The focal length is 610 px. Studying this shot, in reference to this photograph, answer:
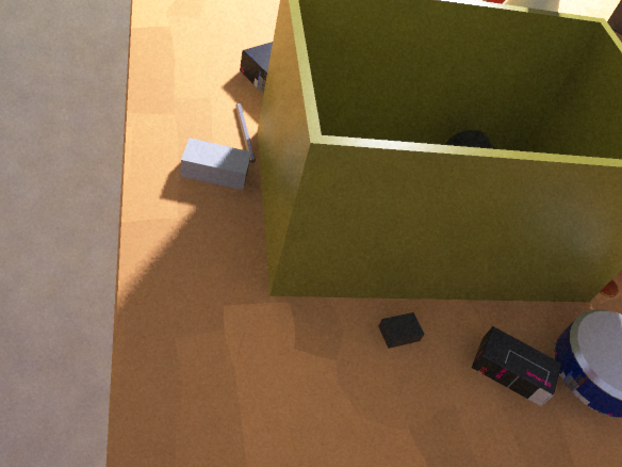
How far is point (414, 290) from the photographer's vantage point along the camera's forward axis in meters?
0.520

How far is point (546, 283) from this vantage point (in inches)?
21.01

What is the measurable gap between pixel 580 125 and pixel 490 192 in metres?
0.211

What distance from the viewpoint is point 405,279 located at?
0.506 meters

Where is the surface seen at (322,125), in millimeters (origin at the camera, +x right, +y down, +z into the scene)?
(11, -109, 620)

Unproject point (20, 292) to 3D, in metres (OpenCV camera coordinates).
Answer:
(-0.614, 0.125, 1.308)

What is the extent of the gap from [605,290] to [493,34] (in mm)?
261

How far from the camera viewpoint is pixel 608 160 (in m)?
0.425

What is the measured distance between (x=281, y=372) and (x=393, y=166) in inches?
6.99

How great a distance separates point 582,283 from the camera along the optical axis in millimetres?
540

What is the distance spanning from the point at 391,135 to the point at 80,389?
87.4 cm

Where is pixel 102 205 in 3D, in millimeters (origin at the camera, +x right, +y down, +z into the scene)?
(-505, -69, 1497)

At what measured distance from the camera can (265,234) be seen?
0.540 m

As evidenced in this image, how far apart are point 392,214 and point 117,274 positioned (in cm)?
22.2

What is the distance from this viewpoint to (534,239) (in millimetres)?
480

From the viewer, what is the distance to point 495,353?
1.589ft

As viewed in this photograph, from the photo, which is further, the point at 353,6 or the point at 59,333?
the point at 59,333

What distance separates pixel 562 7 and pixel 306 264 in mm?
717

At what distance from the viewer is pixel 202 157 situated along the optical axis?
1.830ft
